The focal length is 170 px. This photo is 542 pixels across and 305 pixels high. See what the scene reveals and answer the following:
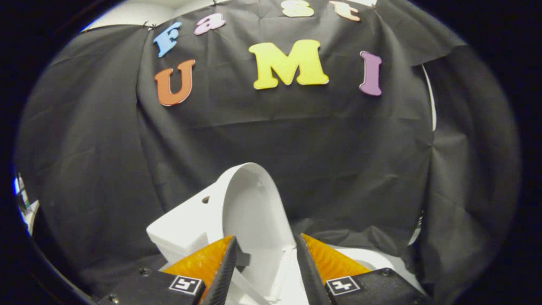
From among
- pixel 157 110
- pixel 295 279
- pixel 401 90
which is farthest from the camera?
pixel 157 110

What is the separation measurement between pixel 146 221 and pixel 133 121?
2.719 ft

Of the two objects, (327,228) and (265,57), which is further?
(327,228)

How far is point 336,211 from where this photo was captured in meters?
1.068

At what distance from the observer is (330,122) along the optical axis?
0.925 meters

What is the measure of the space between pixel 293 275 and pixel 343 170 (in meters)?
0.769

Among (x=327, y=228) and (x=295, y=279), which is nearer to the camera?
(x=295, y=279)

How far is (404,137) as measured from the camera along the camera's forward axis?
824 millimetres

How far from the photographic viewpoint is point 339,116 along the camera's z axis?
910 millimetres

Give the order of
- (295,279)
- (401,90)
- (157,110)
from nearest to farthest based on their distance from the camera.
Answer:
(295,279), (401,90), (157,110)

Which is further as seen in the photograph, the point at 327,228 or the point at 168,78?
the point at 327,228

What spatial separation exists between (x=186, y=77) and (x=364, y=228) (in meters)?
1.704

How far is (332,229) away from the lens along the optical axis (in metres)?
1.092

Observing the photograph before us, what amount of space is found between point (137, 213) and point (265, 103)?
3.948 ft

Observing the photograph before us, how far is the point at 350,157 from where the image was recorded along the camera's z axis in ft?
3.205

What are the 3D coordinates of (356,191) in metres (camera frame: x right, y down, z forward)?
(0.578, 0.287, 1.029)

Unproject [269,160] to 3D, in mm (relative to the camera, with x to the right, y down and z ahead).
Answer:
(-6, 53, 1012)

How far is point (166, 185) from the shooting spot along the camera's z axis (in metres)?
1.056

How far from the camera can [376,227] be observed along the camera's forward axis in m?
0.964

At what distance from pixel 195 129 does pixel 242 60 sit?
556 millimetres

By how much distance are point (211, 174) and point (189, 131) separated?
1.129ft

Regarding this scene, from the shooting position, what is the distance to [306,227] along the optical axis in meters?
1.123

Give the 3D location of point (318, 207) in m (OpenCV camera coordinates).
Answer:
(0.327, 0.419, 1.075)
